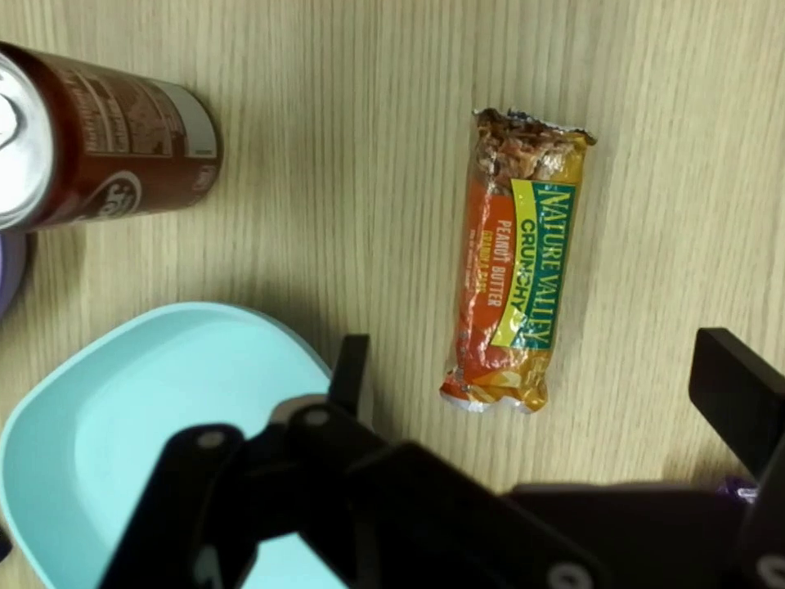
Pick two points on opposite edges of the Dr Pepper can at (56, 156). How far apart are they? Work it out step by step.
True size ≈ 5.1 cm
Edges: (56, 56), (56, 225)
Size in the image = 225 - 56 = 169 px
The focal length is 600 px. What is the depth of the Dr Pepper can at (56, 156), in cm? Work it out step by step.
Depth = focal length × true size / size in the image = 600 × 5.1 / 169 = 18.1 cm
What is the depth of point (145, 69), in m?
0.268
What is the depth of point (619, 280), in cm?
25.5
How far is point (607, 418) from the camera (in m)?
0.268
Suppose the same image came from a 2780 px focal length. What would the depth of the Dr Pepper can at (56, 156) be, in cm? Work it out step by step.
Depth = focal length × true size / size in the image = 2780 × 5.1 / 169 = 83.9 cm
